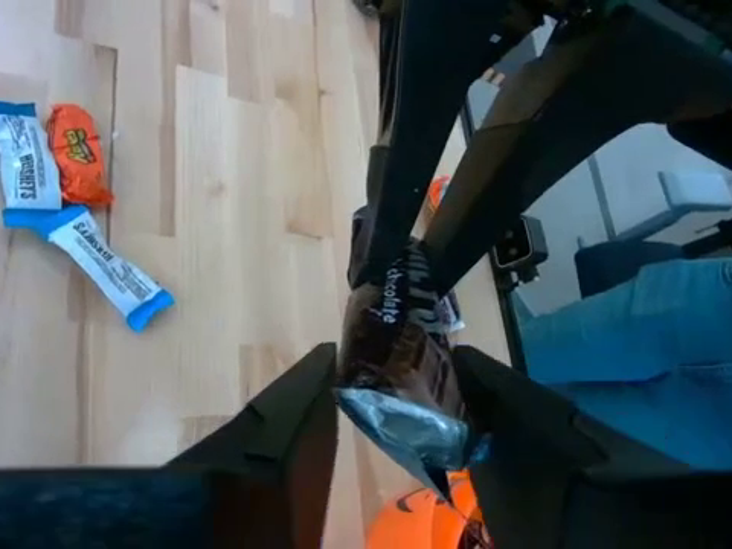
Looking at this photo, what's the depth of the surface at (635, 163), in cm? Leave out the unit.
235
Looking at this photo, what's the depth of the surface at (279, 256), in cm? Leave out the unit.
39
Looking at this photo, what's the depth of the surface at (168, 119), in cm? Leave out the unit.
38
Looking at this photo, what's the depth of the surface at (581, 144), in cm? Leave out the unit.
10
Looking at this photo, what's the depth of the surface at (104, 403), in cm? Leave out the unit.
30
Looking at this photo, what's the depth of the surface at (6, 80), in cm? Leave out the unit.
33
